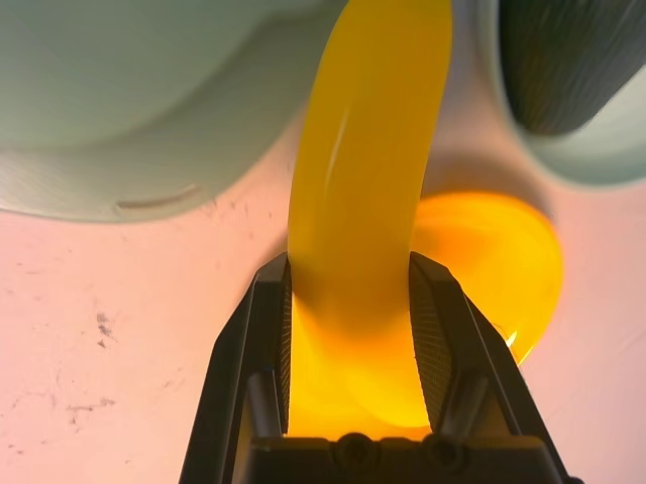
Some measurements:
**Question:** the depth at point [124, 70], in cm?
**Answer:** Looks like 11.9 cm.

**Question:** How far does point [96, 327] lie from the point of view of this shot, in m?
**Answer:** Roughly 0.167 m from the viewpoint.

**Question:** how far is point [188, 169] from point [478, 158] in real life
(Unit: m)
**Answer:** Around 0.119 m, point to point.

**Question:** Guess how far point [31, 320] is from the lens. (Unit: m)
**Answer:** Around 0.157 m.

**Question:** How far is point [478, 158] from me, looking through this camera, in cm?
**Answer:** It's roughly 16.9 cm from the lens.

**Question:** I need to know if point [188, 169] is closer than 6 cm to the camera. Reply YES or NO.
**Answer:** NO

